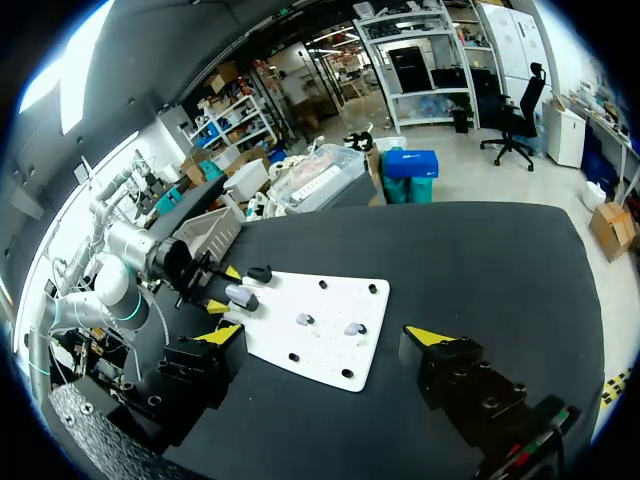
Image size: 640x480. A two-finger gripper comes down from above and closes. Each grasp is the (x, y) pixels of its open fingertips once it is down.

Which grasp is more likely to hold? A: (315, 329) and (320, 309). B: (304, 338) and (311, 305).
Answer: B

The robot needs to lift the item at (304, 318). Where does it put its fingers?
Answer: [[304, 332], [309, 310]]

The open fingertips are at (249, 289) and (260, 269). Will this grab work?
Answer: Yes

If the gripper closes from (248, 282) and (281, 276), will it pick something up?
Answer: Yes

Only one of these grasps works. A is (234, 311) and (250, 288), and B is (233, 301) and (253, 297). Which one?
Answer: A

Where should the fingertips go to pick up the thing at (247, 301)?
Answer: [[238, 312], [252, 288]]

